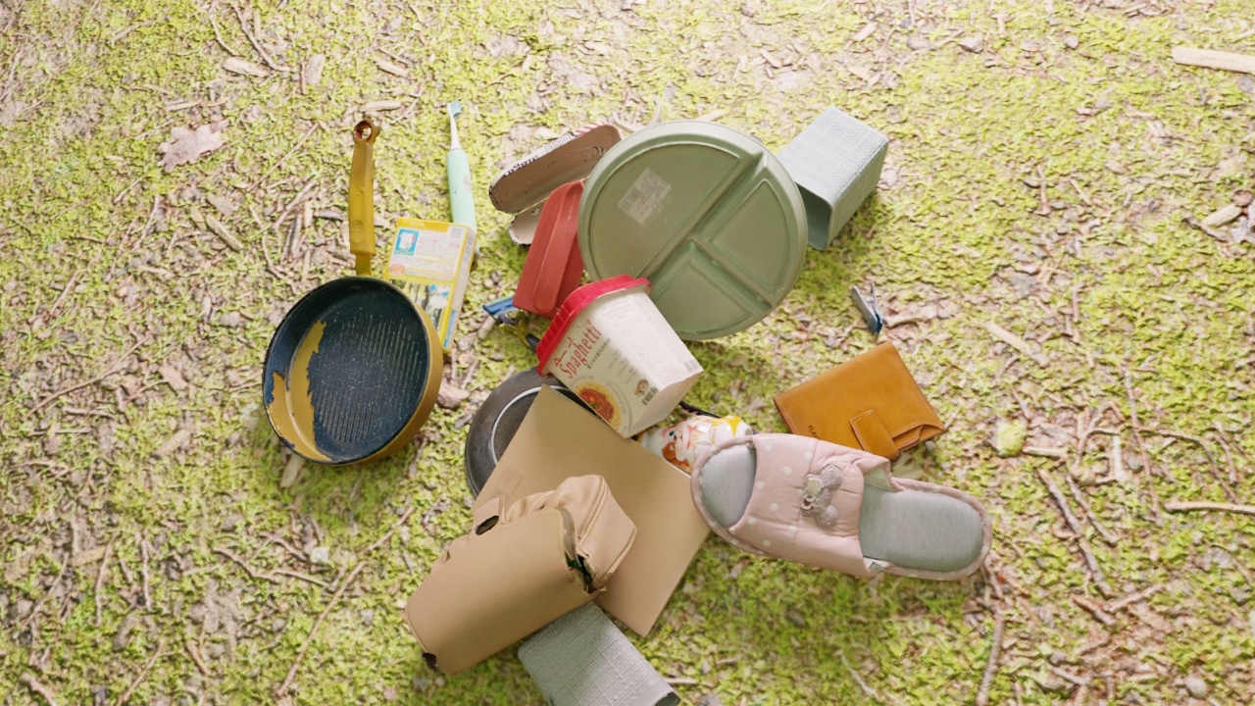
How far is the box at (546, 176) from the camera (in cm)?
99.2
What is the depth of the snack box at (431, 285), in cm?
97.6
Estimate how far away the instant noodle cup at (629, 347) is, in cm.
85.9
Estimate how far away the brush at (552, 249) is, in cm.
94.1
